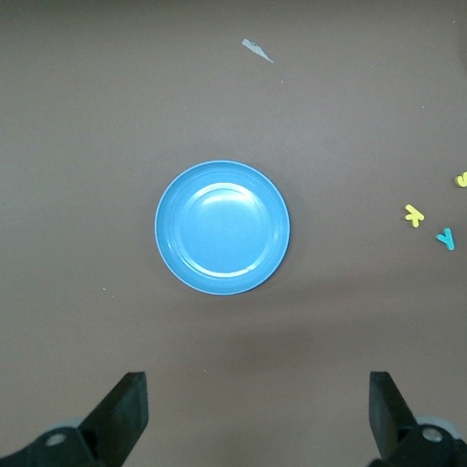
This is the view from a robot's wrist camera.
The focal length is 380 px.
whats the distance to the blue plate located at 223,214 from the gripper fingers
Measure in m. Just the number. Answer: 0.422
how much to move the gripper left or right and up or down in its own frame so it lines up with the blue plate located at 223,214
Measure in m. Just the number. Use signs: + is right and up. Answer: [-0.080, 0.061]
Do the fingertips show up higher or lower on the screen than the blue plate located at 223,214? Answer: lower
